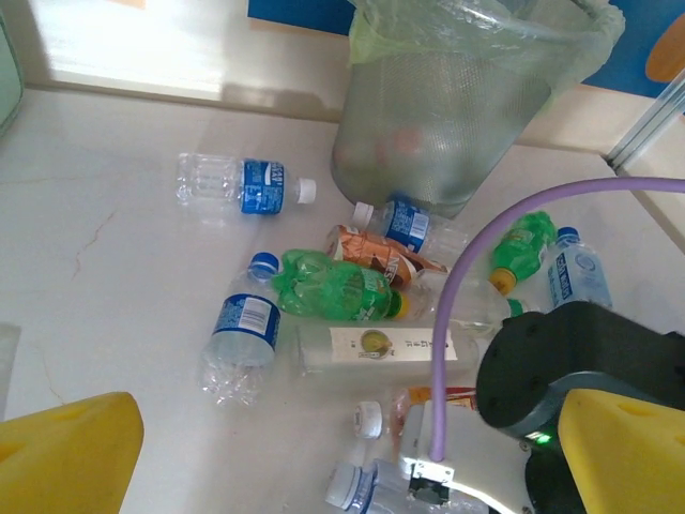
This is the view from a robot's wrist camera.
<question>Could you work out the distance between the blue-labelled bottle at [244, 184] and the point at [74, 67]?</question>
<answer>34.2 centimetres.</answer>
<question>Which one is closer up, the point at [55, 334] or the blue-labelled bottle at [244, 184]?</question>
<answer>The point at [55, 334].</answer>
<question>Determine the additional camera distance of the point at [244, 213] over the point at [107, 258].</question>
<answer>8.7 centimetres.</answer>
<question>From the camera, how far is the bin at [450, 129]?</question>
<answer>44.8 centimetres.</answer>
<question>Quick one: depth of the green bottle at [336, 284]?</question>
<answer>38.1 centimetres.</answer>
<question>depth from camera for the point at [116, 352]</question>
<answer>37.3 centimetres.</answer>
